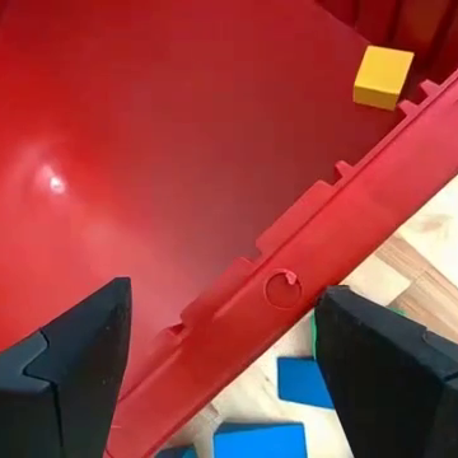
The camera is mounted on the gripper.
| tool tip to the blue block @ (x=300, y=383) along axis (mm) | 138 |
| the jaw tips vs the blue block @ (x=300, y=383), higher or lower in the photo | higher |
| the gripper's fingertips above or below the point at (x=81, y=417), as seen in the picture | above |
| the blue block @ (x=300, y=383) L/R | right |
